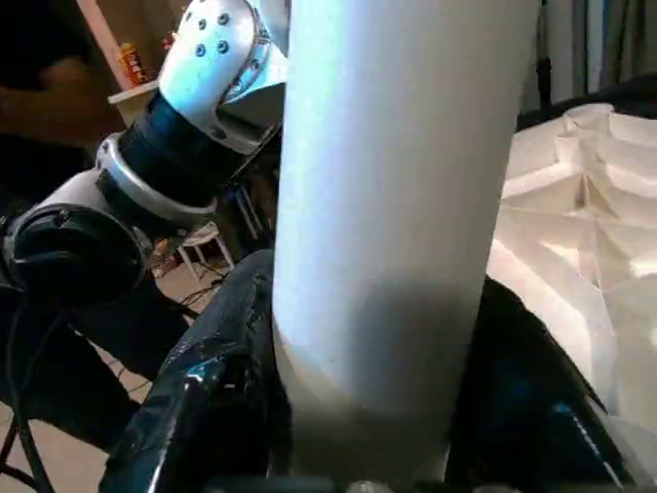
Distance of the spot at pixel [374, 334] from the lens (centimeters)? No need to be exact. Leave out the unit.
7
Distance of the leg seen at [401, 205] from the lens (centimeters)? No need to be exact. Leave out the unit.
6
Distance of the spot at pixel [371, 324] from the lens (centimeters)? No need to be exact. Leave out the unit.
7
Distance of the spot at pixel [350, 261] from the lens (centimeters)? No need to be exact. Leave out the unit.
7
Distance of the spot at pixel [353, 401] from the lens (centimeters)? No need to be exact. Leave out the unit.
7
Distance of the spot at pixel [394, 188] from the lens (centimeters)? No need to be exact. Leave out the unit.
6
